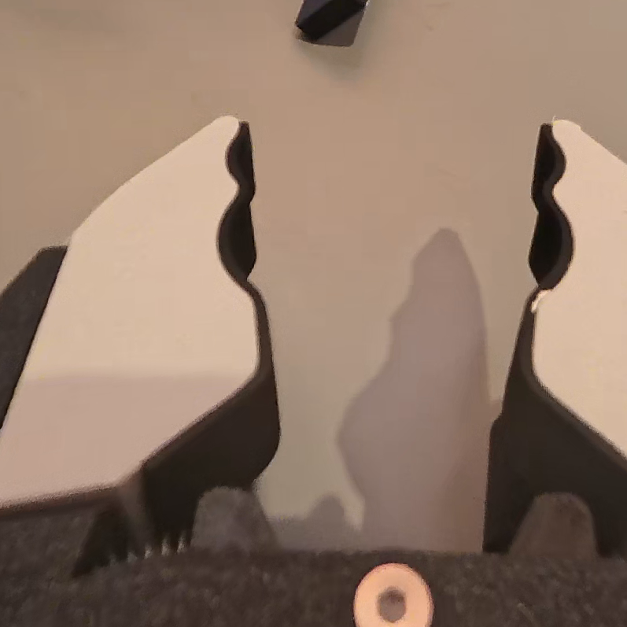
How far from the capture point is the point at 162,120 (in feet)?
0.69

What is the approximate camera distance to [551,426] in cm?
7.1

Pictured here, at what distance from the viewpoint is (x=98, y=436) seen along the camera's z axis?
0.241 ft

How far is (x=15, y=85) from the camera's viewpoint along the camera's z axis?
215mm

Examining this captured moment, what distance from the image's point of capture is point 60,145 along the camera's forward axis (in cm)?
20.7

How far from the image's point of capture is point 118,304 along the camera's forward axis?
87mm

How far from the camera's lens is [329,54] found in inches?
8.73
